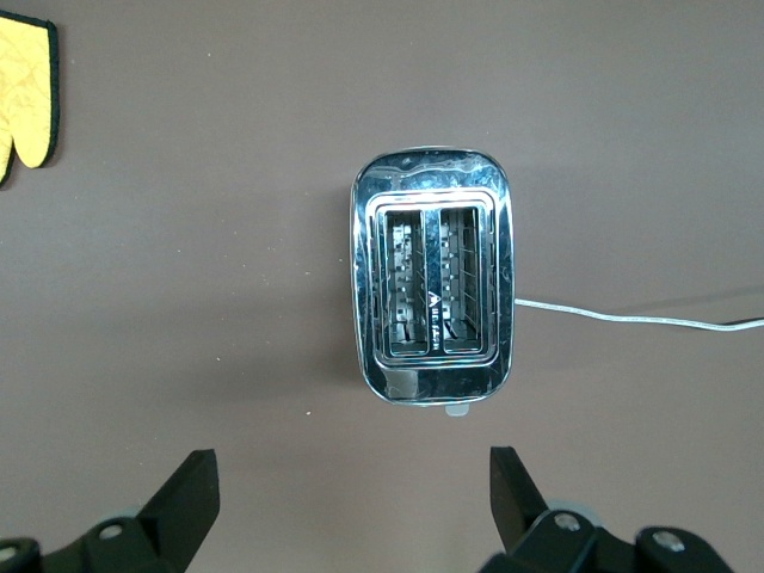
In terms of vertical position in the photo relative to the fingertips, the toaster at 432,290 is further up.
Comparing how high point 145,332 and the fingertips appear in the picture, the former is higher.
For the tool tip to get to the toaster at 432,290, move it 6 centimeters to the right, 3 centimeters up and 28 centimeters forward.
